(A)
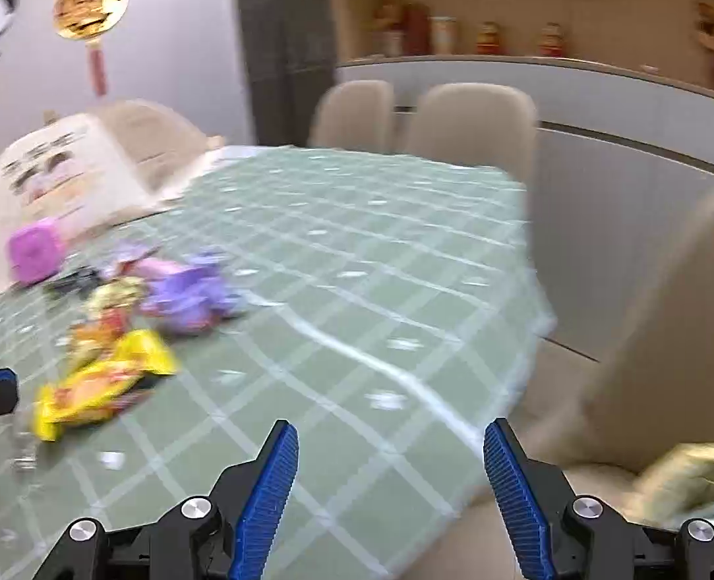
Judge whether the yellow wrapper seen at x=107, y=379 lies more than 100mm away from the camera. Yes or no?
Yes.
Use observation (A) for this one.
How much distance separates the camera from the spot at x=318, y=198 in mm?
The spot at x=318, y=198 sits about 551mm away.
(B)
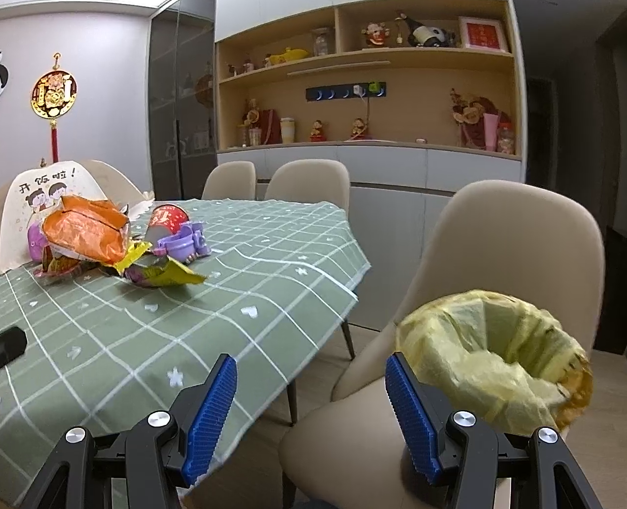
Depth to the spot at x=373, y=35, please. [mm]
I'd estimate 1188mm.
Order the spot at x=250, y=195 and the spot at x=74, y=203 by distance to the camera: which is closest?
That would be the spot at x=74, y=203.
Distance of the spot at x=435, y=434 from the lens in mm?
It's 66mm away.
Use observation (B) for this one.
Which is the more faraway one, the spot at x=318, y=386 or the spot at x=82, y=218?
Farther: the spot at x=318, y=386
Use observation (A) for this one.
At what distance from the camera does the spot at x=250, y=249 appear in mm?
That's 432mm.
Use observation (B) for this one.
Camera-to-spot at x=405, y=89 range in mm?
It's about 1384mm away.
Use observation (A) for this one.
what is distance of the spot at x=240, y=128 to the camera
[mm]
The depth is 2258mm.
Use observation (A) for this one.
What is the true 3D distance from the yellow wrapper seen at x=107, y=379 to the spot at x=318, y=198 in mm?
My estimate is 377mm.
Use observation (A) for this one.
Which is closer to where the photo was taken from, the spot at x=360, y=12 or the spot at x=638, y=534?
The spot at x=638, y=534 is closer.
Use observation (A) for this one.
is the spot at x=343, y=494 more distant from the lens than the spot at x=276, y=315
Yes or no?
No.
